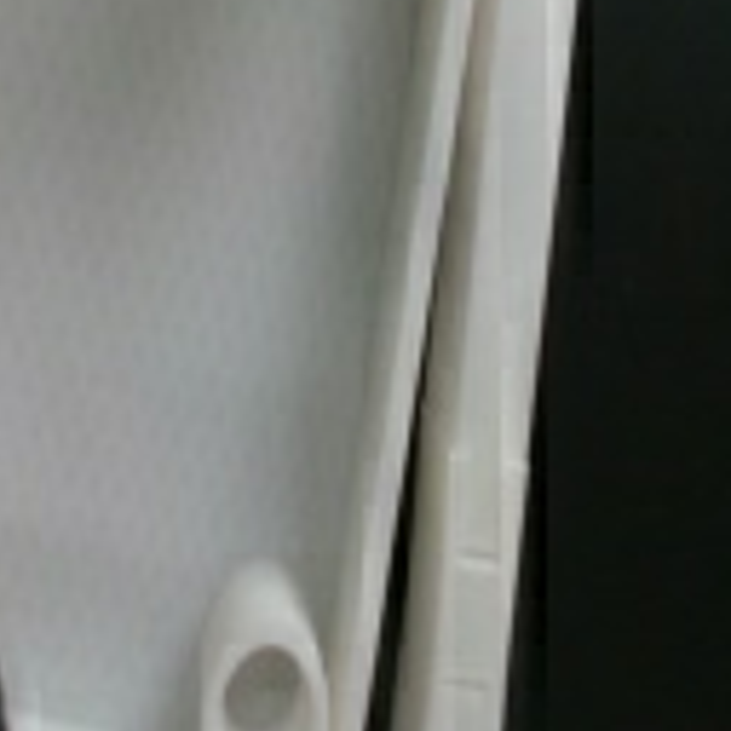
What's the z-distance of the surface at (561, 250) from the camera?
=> It's about 26.7 centimeters away.
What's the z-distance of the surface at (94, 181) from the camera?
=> It's about 23.6 centimeters away.
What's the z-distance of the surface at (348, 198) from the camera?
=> It's about 25.0 centimeters away.
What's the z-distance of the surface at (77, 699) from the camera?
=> It's about 25.4 centimeters away.
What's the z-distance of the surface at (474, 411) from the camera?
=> It's about 23.9 centimeters away.
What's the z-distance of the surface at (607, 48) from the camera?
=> It's about 26.1 centimeters away.
